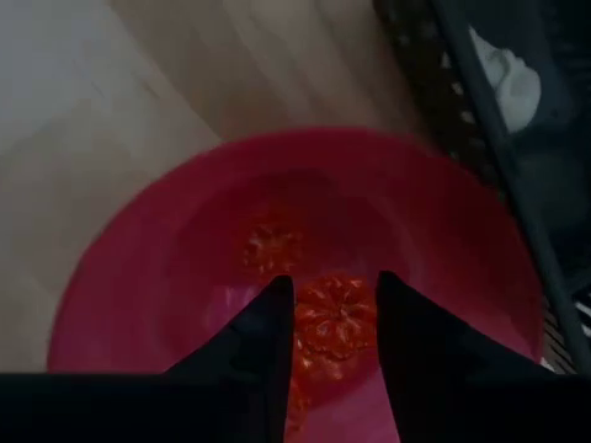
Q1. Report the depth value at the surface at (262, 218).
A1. 11.9 cm

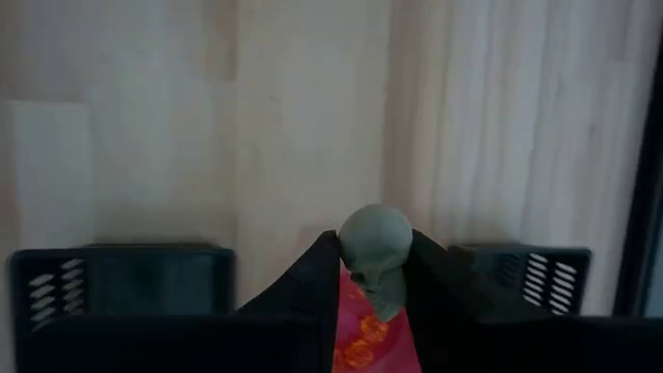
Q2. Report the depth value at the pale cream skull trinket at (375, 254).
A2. 9.5 cm

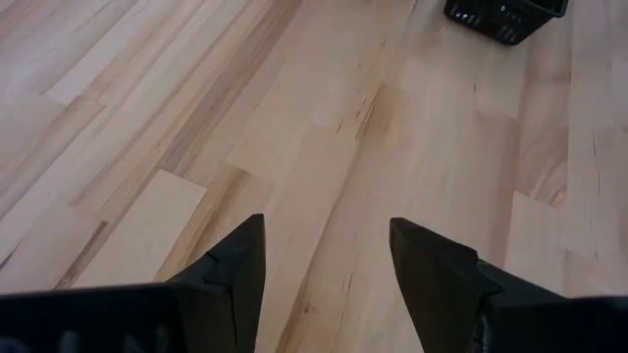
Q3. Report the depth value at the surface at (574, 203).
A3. 27.3 cm

